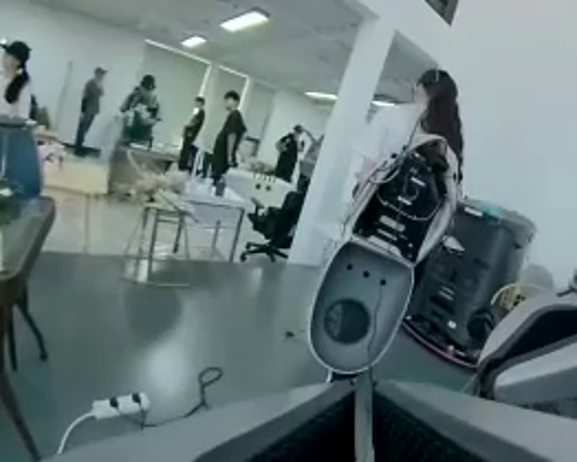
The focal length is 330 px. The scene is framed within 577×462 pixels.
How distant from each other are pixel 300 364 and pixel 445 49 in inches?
131.17

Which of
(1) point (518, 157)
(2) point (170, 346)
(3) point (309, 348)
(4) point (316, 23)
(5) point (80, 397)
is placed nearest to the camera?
(5) point (80, 397)

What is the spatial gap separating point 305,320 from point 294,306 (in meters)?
0.171

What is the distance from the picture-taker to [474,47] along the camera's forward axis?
2700 millimetres

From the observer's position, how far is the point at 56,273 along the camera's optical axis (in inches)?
73.46

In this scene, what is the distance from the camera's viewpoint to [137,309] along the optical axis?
180.2cm

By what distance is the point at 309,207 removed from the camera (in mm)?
3077

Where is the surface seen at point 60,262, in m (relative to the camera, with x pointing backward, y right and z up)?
(-1.992, -1.444, -0.203)

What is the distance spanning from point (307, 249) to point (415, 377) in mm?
1638

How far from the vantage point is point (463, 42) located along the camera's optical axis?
2807 mm

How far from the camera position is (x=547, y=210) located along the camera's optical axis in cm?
209.9

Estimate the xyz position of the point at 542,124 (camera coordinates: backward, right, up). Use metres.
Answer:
(-2.154, 2.064, 0.899)

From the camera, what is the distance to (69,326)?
58.48 inches

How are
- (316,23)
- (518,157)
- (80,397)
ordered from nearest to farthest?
1. (80,397)
2. (518,157)
3. (316,23)

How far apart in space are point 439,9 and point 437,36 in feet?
1.516

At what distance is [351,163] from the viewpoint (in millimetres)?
3053

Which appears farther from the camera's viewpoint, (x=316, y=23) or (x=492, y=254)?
(x=316, y=23)

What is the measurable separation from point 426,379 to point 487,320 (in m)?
0.901

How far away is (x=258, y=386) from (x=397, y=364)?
0.879m

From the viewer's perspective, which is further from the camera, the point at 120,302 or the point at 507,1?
the point at 507,1

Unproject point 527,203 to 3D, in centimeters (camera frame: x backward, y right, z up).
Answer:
(-223.7, 191.2, 21.9)

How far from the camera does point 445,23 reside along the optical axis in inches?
112.62

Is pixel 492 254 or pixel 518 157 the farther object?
pixel 518 157
